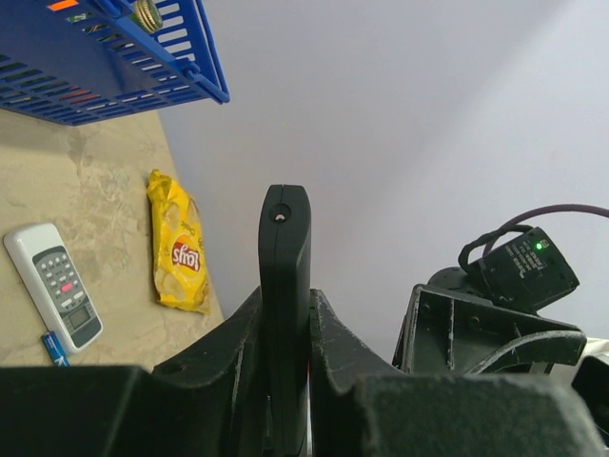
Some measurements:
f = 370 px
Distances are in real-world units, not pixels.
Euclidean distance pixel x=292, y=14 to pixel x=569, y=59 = 56.1 cm
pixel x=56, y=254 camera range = 37.4 cm
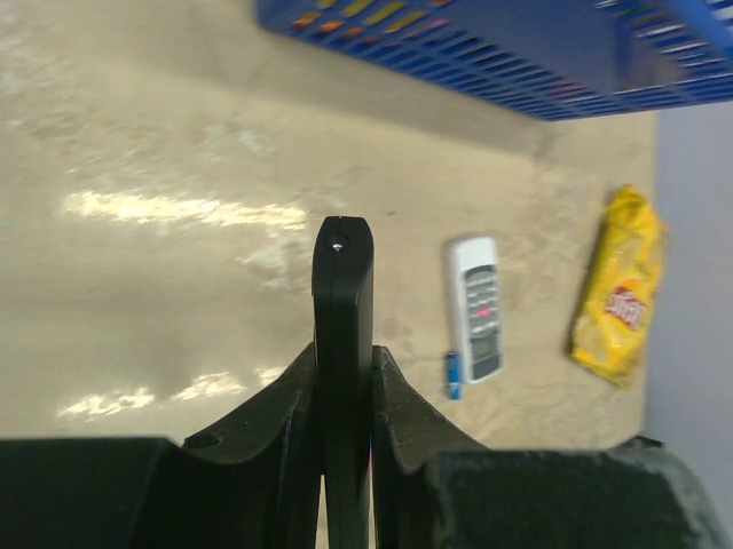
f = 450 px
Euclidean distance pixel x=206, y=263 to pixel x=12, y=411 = 12.0 cm
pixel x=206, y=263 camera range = 27.2 cm
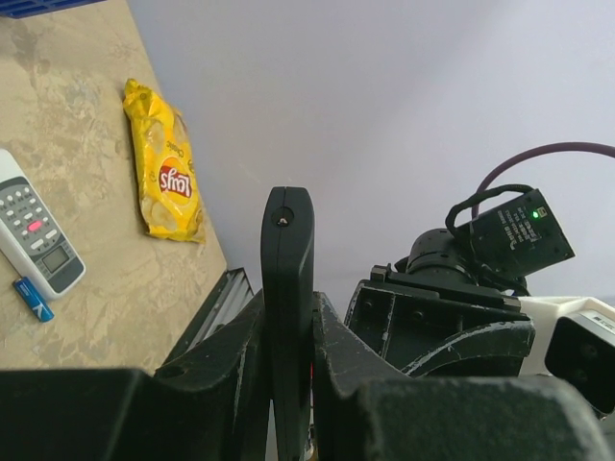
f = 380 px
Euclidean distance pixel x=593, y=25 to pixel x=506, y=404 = 83.8 cm
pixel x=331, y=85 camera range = 68.9 cm
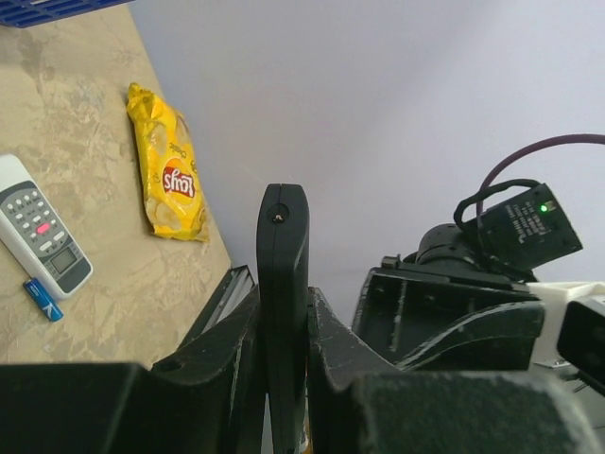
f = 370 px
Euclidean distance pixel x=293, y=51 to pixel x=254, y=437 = 69.7 cm
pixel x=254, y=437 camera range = 9.2 cm
